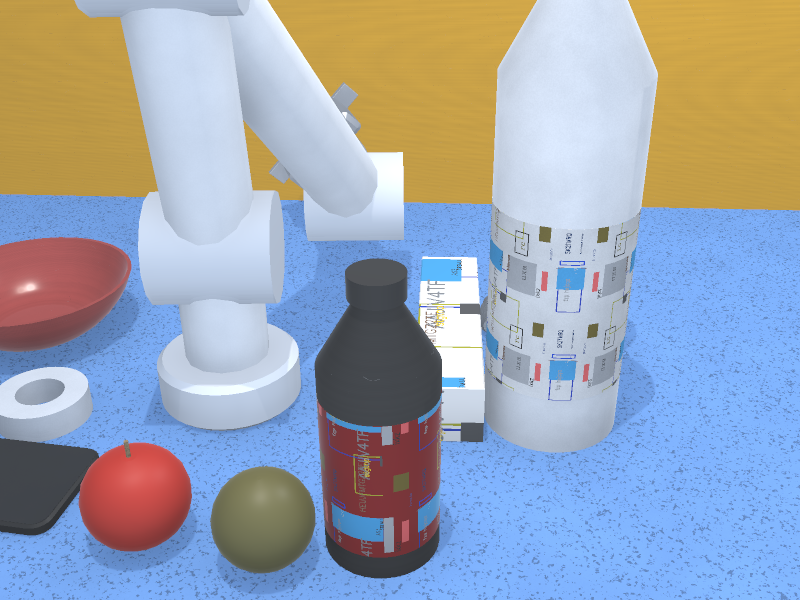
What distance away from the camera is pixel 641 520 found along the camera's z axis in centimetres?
51.6

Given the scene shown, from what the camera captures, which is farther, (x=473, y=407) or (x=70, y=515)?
(x=473, y=407)

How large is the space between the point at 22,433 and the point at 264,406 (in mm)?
157

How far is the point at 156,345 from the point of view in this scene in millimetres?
693

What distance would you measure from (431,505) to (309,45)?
69.8 centimetres

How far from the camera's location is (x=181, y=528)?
1.684ft

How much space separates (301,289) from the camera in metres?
0.774

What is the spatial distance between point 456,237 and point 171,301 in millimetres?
364

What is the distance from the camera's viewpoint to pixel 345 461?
44.7 centimetres

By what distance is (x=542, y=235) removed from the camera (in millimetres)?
505

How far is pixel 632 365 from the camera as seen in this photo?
2.171 ft

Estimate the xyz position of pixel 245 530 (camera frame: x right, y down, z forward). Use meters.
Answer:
(-0.078, 0.116, 0.452)

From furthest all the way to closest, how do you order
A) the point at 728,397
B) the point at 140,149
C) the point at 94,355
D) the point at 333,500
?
the point at 140,149 > the point at 94,355 > the point at 728,397 > the point at 333,500

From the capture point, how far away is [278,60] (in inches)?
20.94

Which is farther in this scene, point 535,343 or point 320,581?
point 535,343

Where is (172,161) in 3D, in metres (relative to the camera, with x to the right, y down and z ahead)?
(-0.129, -0.078, 0.507)

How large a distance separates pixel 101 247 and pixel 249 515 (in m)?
0.380
